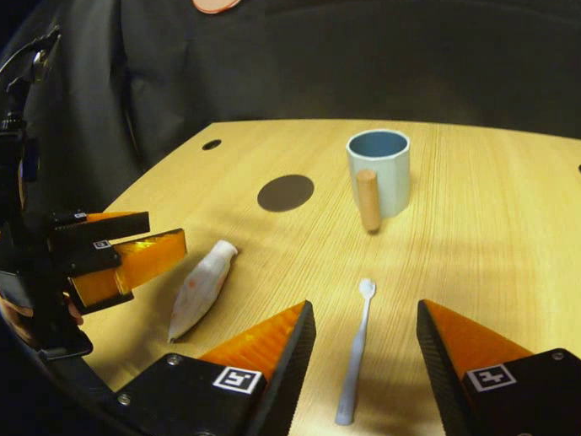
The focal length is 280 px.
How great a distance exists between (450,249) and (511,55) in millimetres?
409

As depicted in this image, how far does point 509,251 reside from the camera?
0.206 metres

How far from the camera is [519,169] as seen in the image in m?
0.281

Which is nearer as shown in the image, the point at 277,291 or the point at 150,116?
the point at 277,291

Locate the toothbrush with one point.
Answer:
(357, 353)

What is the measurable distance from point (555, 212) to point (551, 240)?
0.185ft

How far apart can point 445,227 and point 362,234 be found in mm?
93

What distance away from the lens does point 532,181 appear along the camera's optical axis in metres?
0.256

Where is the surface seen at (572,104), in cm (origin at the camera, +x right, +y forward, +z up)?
(51.1, 24.3, 23.5)

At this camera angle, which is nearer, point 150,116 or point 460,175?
point 460,175

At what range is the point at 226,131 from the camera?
24.57 inches

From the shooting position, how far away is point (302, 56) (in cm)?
49.1

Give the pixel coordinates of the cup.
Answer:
(382, 172)

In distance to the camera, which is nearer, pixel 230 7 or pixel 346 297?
pixel 346 297

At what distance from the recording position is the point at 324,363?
0.192 meters

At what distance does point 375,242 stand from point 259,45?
564 millimetres

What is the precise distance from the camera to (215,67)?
0.634 m

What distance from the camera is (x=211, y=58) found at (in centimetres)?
61.0

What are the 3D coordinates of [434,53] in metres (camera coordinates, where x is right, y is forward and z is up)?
(0.239, 0.345, 0.335)
